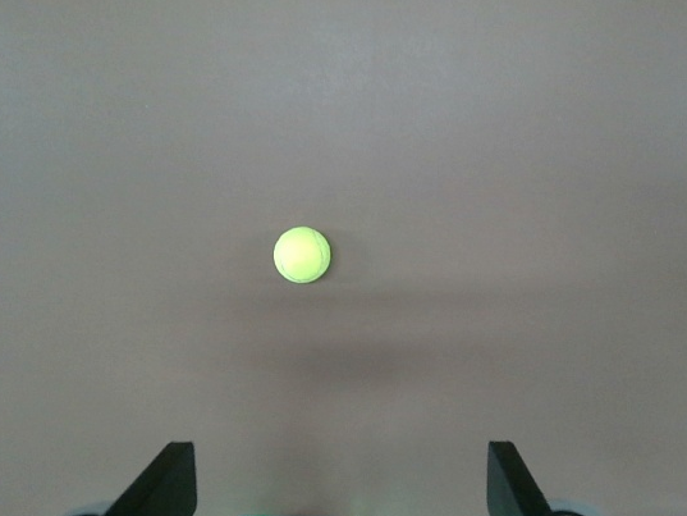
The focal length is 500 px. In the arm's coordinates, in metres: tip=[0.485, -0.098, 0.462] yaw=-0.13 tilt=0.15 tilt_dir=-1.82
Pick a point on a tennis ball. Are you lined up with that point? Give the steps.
Tennis ball: at (303, 255)
Spot straight below the gripper: (373, 226)
Offset right in the image ~ -0.079 m
Offset up in the image ~ -0.025 m
Image right, in the arm's axes = (cos(yaw), sin(yaw)) = (cos(-0.13), sin(-0.13)) = (0.992, -0.130)
Image up, in the arm's axes = (-sin(yaw), cos(yaw)) = (0.130, 0.992)
Move = offset right * image right + offset up * image up = -0.079 * (0.992, -0.130) + (-0.025) * (0.130, 0.992) = (-0.082, -0.015) m
New position = tip + move = (0.485, -0.098) + (-0.082, -0.015) = (0.403, -0.113) m
Length of the move = sqrt((-0.082)**2 + (-0.015)**2) = 0.083 m
Lined up (within 0.02 m)? 0.083 >= 0.02, so no
